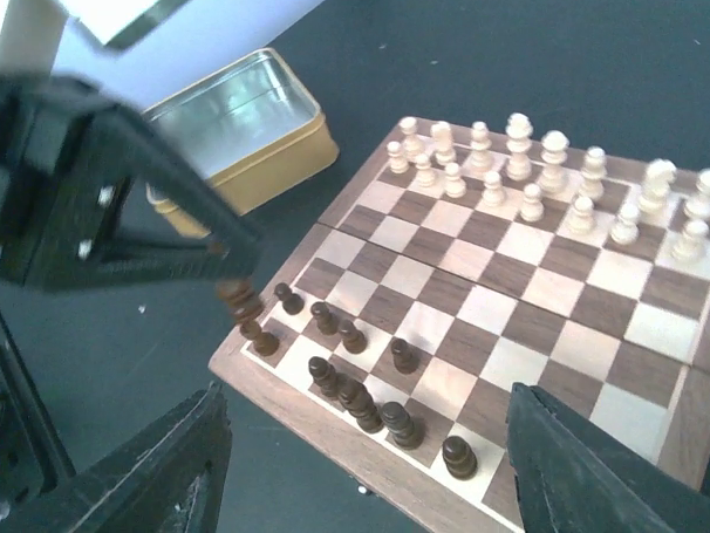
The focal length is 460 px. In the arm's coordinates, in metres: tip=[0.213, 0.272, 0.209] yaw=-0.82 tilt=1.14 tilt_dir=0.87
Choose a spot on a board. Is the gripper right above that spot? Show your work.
Board: pixel (502, 299)
Where the gripper would land: (460, 530)
Error right in the image ≈ 0.044 m
Error up in the image ≈ 0.129 m
Image right, in the arm's axes = (cos(yaw), sin(yaw)) = (cos(-0.82), sin(-0.82)) = (0.682, -0.731)
Image up, in the arm's axes = (-sin(yaw), cos(yaw)) = (0.731, 0.682)
Move = error right * image right + error up * image up = 0.044 * (0.682, -0.731) + 0.129 * (0.731, 0.682) = (0.124, 0.056) m
Goal = tip + move = (0.213, 0.272) + (0.124, 0.056) = (0.337, 0.328) m
Distance to move = sqrt(0.124^2 + 0.056^2) = 0.136 m
Lined up (within 0.02 m)? 0.136 >= 0.02, so no
